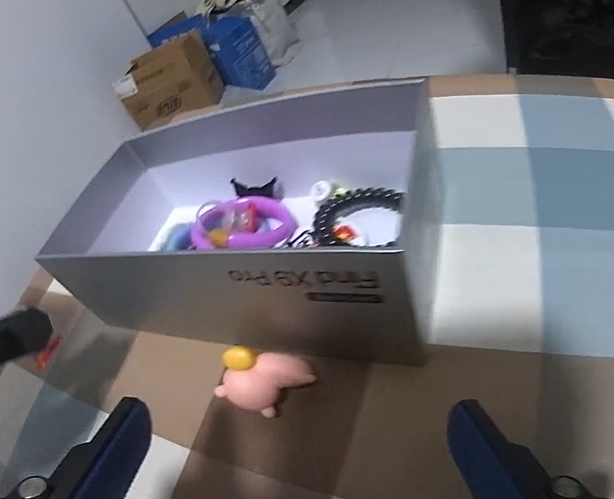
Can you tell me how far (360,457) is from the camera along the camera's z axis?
12.3cm

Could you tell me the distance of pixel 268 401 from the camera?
13.6 centimetres

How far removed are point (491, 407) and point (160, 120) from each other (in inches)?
47.74

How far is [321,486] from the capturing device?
120 millimetres

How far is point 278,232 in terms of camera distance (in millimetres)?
190

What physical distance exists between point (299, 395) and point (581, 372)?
107 millimetres

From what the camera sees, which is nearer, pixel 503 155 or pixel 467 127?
pixel 503 155

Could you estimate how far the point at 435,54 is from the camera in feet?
4.01

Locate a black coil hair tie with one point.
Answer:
(352, 204)

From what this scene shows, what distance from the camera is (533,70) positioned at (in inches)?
15.40

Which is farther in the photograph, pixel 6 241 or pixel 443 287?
pixel 6 241

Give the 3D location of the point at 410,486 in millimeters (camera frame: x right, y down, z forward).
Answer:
(34, 76, 110)

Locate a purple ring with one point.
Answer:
[235,222]

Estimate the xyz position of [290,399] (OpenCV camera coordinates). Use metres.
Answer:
(-0.006, 0.058, 0.147)

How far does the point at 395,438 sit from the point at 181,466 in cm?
8.7

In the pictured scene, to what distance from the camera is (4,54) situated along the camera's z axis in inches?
29.68

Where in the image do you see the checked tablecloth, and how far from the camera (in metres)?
(551, 242), 0.153 metres

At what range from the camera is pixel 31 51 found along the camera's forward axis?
827 mm

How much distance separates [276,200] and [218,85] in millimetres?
1083

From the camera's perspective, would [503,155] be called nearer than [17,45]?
Yes
